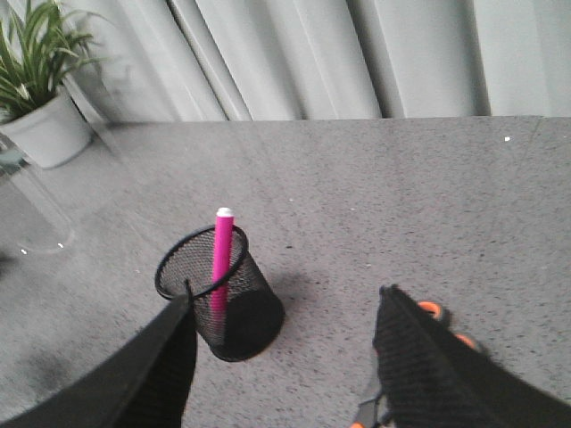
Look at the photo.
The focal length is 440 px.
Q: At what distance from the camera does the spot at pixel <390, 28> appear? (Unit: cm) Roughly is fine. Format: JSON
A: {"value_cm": 55}
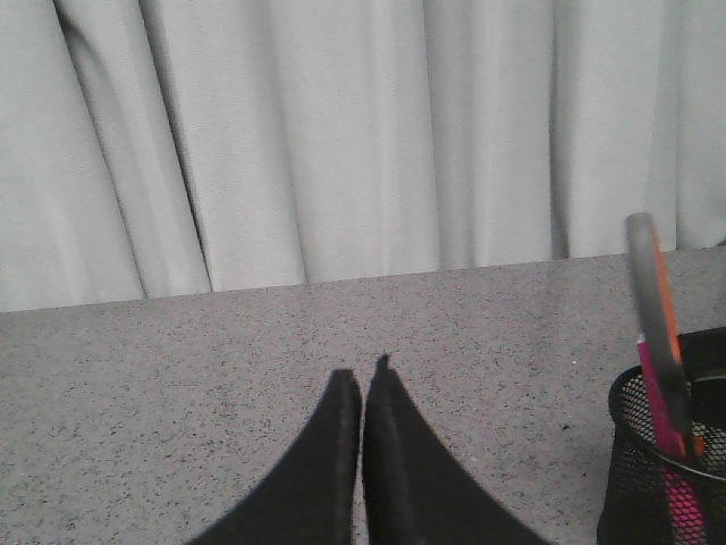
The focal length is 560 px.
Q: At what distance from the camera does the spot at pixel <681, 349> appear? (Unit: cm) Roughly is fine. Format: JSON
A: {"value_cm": 27}
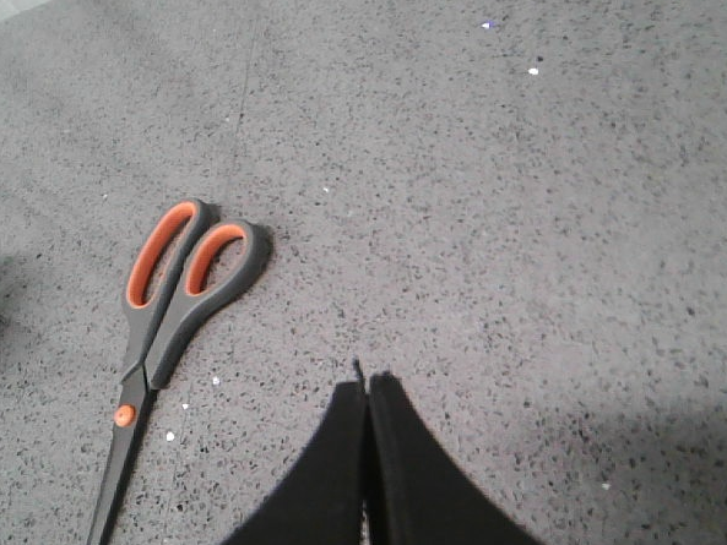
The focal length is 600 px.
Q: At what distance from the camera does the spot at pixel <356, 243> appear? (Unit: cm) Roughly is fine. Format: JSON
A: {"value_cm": 29}
